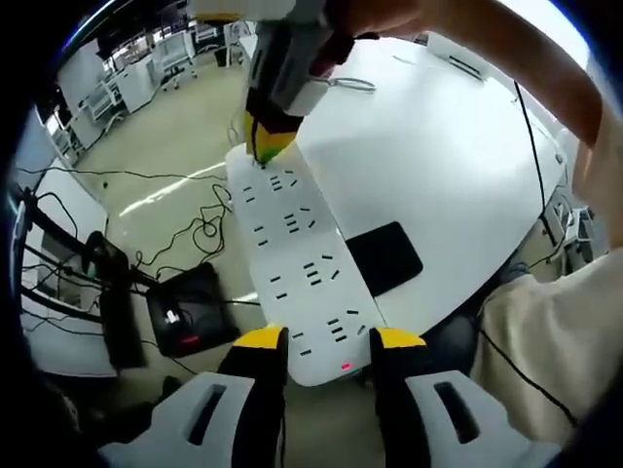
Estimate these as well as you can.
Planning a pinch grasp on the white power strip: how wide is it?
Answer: 0.073 meters
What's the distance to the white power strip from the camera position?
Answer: 0.134 meters
